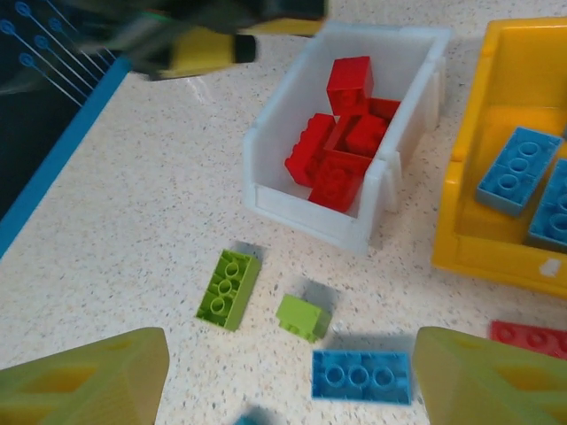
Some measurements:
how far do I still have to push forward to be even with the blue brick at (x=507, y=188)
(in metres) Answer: about 0.170 m
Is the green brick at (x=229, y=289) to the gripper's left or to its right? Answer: left
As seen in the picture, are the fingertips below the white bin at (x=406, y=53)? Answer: yes
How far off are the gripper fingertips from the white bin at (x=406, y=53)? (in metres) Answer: about 0.277 m
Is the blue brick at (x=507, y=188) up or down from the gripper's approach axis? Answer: down
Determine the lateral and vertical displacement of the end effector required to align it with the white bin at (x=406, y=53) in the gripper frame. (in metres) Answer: right 0.099 m, up 0.067 m
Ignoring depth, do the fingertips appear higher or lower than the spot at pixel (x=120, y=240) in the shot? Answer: lower
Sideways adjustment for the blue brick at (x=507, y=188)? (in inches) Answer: right 6.4 in
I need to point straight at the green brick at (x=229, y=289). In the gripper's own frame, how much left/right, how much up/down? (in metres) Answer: left 0.051 m, down 0.121 m
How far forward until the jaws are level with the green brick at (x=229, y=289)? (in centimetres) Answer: about 17.6 cm
